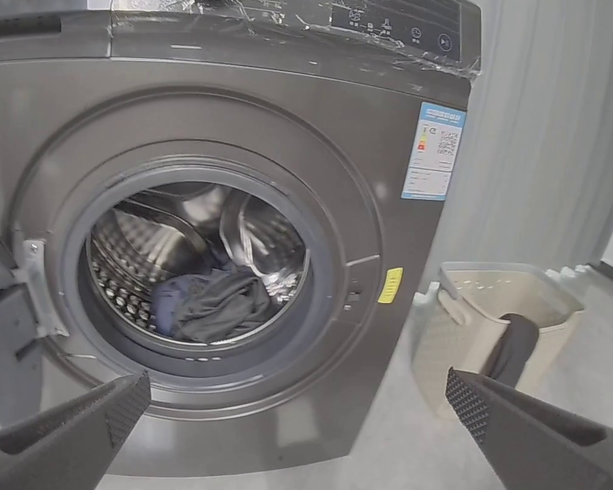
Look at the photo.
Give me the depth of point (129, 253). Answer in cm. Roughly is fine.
61
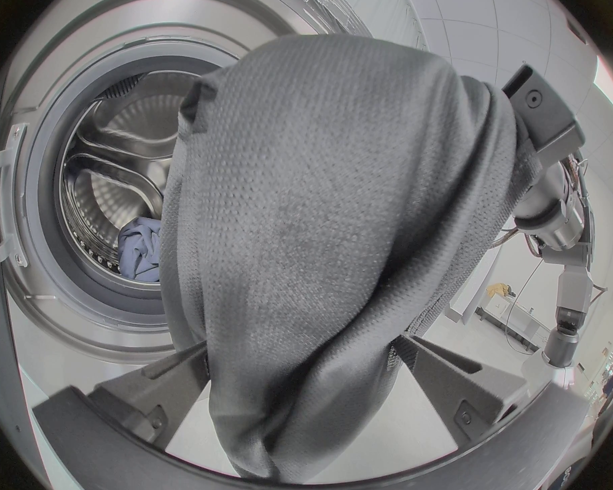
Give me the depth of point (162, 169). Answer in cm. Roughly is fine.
30
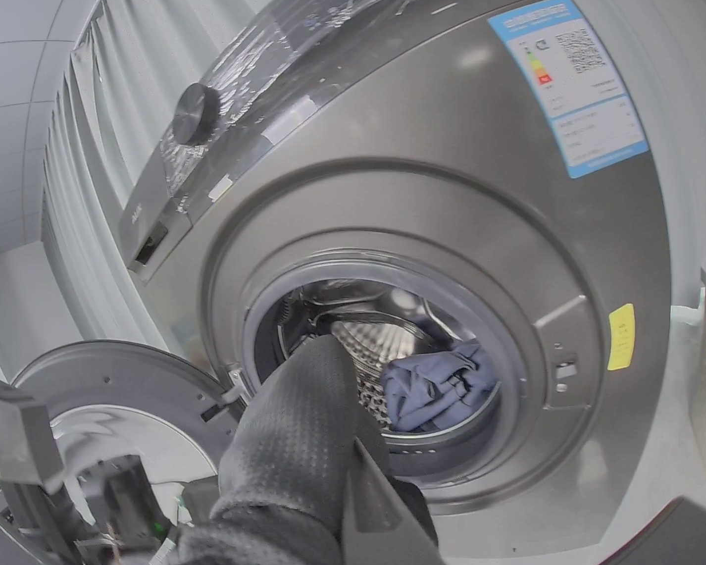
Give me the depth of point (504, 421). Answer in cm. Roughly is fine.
20
